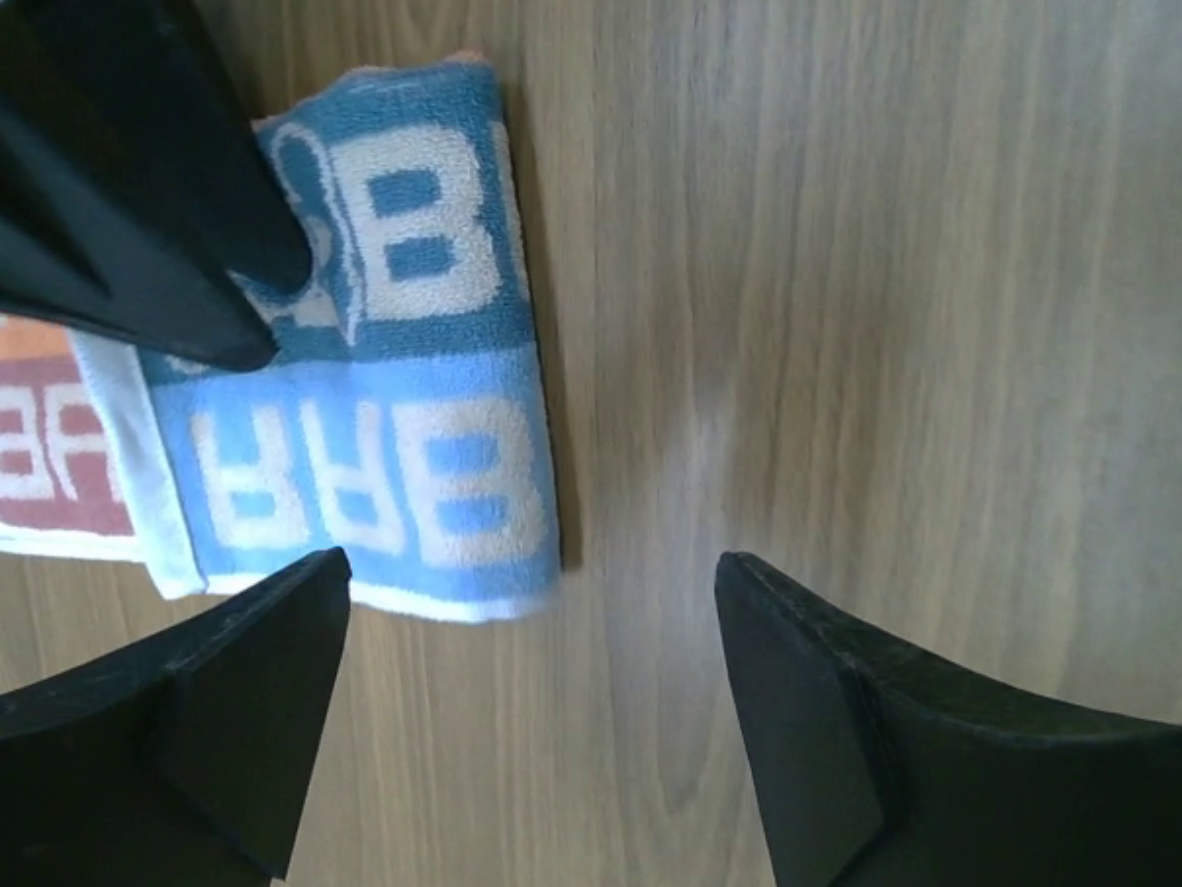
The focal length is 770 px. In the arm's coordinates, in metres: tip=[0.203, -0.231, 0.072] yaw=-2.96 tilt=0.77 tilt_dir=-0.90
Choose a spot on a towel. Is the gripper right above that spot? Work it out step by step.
Towel: pixel (388, 439)
Going straight down, the gripper lands at: (621, 502)
Offset right in the image ≈ -0.047 m
Offset up in the image ≈ 0.019 m
Image right, in the arm's axes = (cos(yaw), sin(yaw)) = (cos(-2.96), sin(-2.96)) = (-0.984, -0.181)
Image up, in the arm's axes = (-sin(yaw), cos(yaw)) = (0.181, -0.984)
Move = offset right * image right + offset up * image up = -0.047 * (-0.984, -0.181) + 0.019 * (0.181, -0.984) = (0.050, -0.010) m
Goal = tip + move = (0.203, -0.231) + (0.050, -0.010) = (0.253, -0.241) m
Length of the move = sqrt(0.050^2 + (-0.010)^2) = 0.051 m
Lined up (within 0.02 m)? 0.051 >= 0.02, so no
